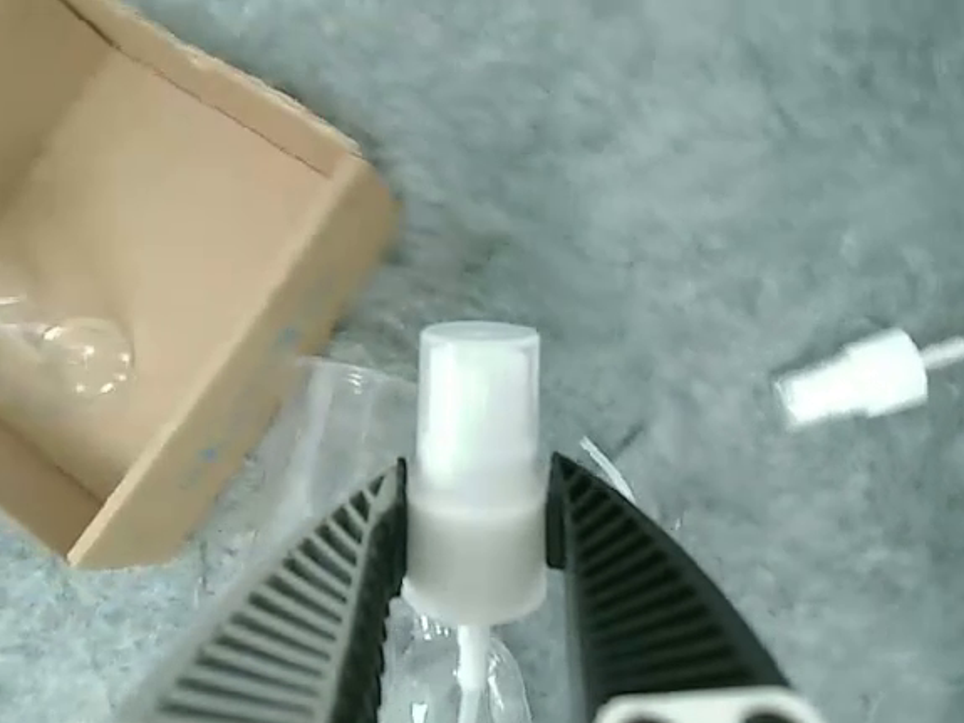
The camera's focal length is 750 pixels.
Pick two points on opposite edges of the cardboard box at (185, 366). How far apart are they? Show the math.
Real size ~ 19.6 cm
Edges: (185, 44), (185, 540)
Size in the image = 540 - 44 = 496 px
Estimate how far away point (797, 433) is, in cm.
27.2
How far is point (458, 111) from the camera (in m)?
0.32
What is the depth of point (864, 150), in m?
0.29
